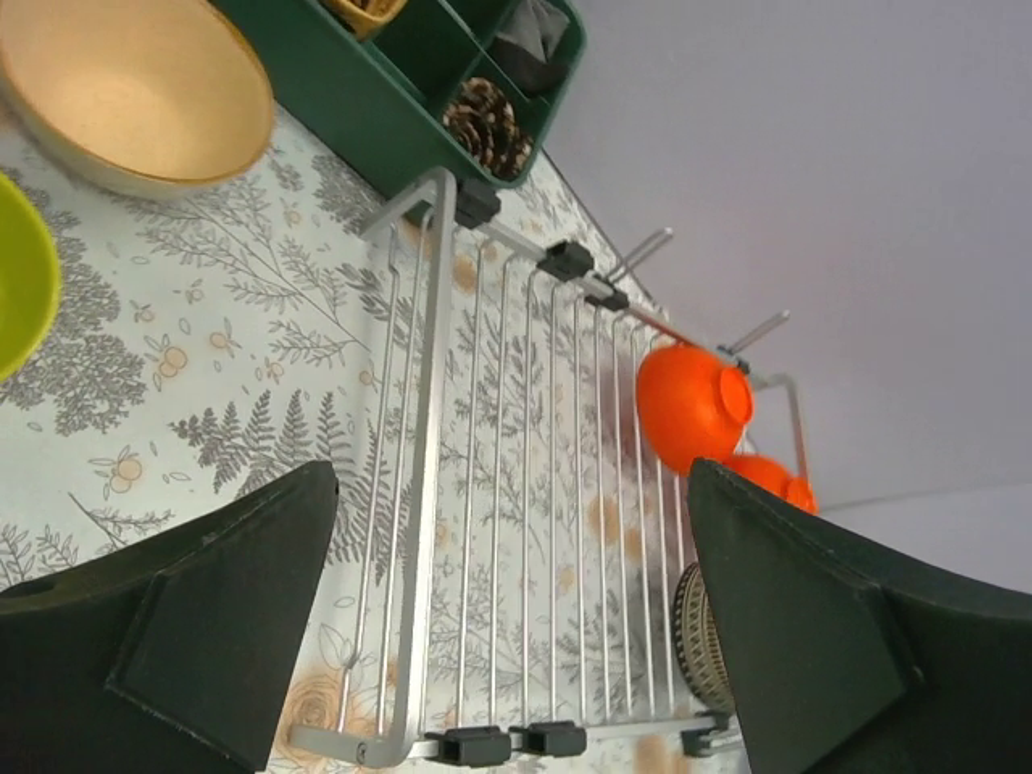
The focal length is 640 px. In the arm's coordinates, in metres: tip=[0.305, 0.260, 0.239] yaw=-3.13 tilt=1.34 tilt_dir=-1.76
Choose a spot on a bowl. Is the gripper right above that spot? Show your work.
Bowl: at (141, 92)
Spot straight below the gripper: (213, 565)
Offset right in the image: about -0.084 m
Offset up in the image: about 0.228 m
Image right, in the arm's axes = (cos(yaw), sin(yaw)) = (cos(-3.13), sin(-3.13)) = (-1.000, -0.012)
Image up, in the arm's axes = (-sin(yaw), cos(yaw)) = (0.012, -1.000)
Move = offset right * image right + offset up * image up = -0.084 * (-1.000, -0.012) + 0.228 * (0.012, -1.000) = (0.087, -0.227) m
Target = tip + move = (0.305, 0.260) + (0.087, -0.227) = (0.392, 0.033) m
Length of the move = sqrt(0.087^2 + (-0.227)^2) = 0.243 m
Lined up (within 0.02 m)? 0.243 >= 0.02, so no
